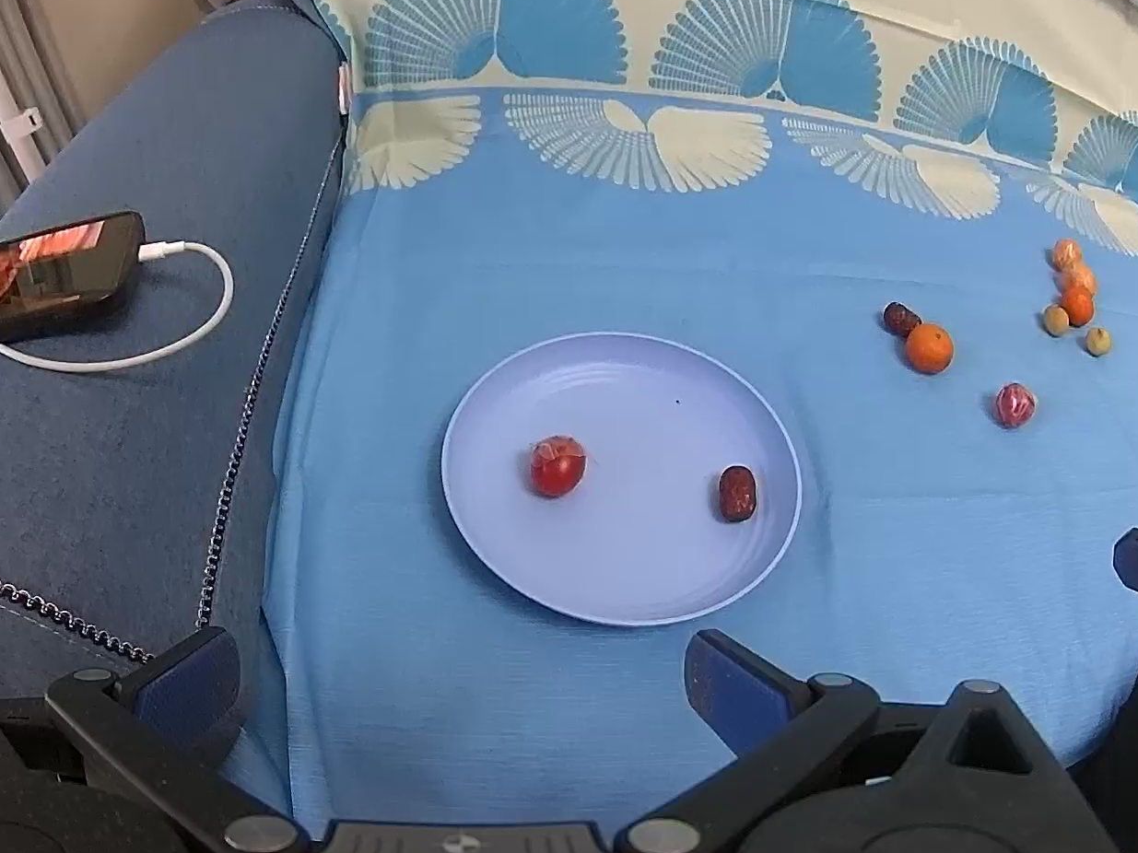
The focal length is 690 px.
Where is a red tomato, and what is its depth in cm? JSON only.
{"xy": [558, 467], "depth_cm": 37.2}
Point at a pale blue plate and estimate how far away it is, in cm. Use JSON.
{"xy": [635, 582], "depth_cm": 35.0}
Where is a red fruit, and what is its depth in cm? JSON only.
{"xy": [1014, 404], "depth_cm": 37.7}
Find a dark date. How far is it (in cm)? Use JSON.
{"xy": [899, 317], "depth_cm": 44.3}
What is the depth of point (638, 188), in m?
0.58
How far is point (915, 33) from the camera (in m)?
0.53
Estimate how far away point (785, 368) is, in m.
0.44
